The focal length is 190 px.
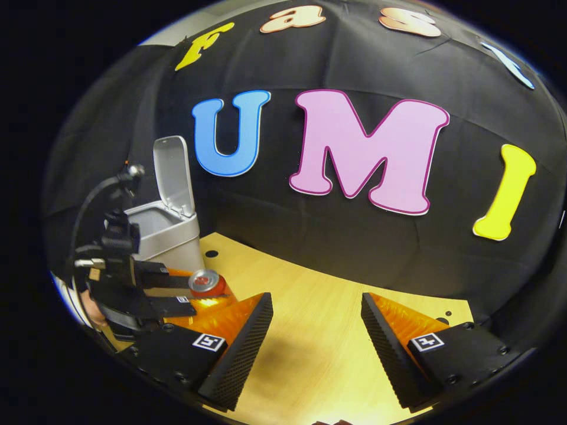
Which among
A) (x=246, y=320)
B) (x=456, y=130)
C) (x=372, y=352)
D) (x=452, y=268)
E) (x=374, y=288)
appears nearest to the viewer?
(x=246, y=320)

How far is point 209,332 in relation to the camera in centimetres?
8.3

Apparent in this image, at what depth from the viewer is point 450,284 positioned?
0.355 m

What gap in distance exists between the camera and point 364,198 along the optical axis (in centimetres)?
40.7

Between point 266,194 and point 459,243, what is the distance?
0.559 m

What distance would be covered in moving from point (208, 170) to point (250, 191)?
201mm

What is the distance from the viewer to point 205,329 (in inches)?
3.39

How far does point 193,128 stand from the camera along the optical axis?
1.986ft

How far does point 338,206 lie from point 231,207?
38.3 cm

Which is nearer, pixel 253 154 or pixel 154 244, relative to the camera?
pixel 154 244

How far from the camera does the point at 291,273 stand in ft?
1.943

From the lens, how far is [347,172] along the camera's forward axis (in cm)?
40.3

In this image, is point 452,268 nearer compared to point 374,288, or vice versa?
point 452,268

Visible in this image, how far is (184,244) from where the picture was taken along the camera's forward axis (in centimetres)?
35.9

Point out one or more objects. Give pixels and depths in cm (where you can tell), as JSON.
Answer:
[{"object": "table", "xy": [311, 296], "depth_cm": 49.6}, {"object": "can", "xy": [205, 283]}, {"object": "bin", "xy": [170, 232], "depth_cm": 32.5}]

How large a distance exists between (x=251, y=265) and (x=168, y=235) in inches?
14.07

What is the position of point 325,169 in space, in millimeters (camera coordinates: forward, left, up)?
(431, -98, 116)

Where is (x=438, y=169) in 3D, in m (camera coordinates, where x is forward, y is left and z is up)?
(0.285, -0.316, 0.107)
